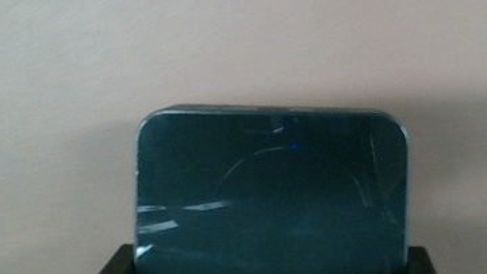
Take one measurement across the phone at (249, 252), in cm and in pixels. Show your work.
Actual size ≈ 7.1 cm
Opposite edges: (135, 252), (405, 252)
Apparent size = 405 - 135 = 270 px
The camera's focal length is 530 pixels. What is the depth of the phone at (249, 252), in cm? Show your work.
Depth = focal length * actual size / apparent size = 530 * 7.1 / 270 = 13.9 cm
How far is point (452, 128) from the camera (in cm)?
19.9
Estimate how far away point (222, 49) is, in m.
0.193
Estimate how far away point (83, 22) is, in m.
0.190
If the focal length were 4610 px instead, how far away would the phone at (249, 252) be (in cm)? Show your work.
Depth = focal length * actual size / apparent size = 4610 * 7.1 / 270 = 121.2 cm
